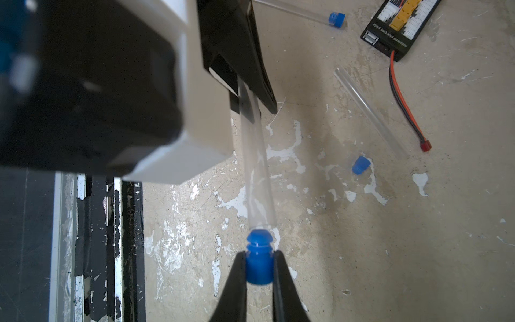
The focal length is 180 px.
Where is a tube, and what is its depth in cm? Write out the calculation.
Pixel: (342, 75)
Edge pixels: (336, 67), (405, 158)
Apparent size = √((405 - 336)² + (158 - 67)²) = 114 px
Real size ≈ 15.3 cm
Depth = focal length · real size / apparent size = 180 · 15.3 / 114 = 24.2 cm
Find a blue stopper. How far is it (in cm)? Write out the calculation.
Pixel: (260, 251)
Edge pixels: (246, 257), (272, 257)
Apparent size = 272 - 246 = 26 px
Real size ≈ 1.3 cm
Depth = focal length · real size / apparent size = 180 · 1.3 / 26 = 9.0 cm
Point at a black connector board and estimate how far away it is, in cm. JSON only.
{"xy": [394, 28], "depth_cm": 26.3}
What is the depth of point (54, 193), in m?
0.24
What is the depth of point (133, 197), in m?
0.26
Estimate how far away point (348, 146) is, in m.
0.25
